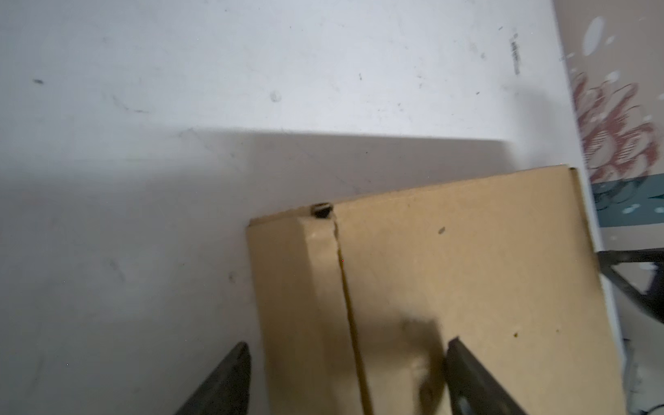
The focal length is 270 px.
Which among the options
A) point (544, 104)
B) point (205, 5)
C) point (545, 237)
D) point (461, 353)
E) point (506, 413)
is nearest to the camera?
point (506, 413)

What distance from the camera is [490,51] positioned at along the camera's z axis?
0.940 feet

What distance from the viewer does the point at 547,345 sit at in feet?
0.48

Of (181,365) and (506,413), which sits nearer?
(506,413)

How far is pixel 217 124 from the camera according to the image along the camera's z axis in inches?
4.23

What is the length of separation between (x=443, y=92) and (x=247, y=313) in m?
0.20

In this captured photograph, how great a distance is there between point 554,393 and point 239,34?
0.746 feet

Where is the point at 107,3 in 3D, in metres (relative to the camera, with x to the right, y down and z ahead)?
(-0.073, -0.063, 0.091)

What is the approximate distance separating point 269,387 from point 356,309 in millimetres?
55

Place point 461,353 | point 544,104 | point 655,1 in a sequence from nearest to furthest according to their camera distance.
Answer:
point 461,353
point 544,104
point 655,1

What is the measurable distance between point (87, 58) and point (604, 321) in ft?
1.15

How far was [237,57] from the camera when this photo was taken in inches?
4.54

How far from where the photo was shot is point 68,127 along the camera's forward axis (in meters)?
0.08

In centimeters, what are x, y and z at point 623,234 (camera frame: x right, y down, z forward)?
(58.6, 5.0, 52.4)

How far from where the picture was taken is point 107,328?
0.278 ft

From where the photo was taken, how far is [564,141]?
0.43 meters

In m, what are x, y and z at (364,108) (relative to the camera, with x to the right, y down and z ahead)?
(0.019, -0.054, 0.157)

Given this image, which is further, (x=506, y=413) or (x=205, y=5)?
(x=205, y=5)

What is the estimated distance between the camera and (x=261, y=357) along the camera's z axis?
10.9 centimetres

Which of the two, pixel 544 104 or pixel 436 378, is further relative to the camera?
pixel 544 104

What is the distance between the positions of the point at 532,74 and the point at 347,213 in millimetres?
446

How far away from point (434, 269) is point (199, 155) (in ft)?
0.31

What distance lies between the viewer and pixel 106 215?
0.09 meters
